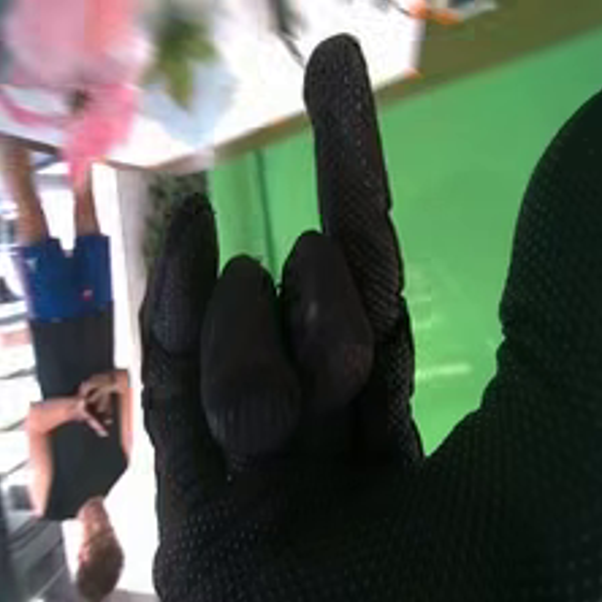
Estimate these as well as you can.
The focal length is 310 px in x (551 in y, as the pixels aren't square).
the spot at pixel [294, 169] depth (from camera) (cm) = 124
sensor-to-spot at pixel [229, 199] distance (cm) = 131
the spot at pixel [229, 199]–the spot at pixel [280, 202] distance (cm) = 23
